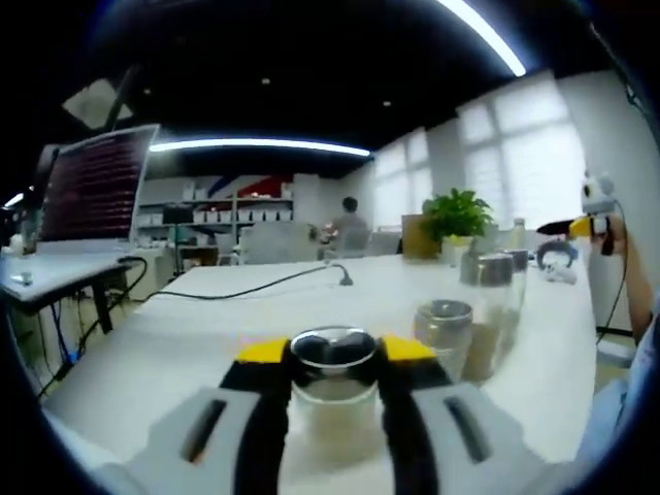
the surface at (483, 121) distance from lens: 2.0 m
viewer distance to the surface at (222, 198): 4.5 m
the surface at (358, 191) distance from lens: 5.2 m
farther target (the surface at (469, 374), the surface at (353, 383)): the surface at (469, 374)
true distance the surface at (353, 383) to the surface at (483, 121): 3.1 m
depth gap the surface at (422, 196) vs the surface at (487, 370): 3.1 m
